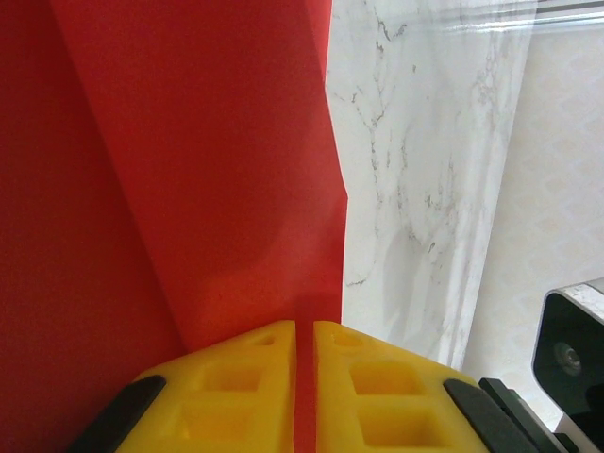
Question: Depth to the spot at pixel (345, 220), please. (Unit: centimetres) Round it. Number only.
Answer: 12

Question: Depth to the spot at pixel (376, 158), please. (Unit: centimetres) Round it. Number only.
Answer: 14

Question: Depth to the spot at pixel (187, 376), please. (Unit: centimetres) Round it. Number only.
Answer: 6

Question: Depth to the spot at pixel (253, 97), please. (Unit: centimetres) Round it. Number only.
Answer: 7

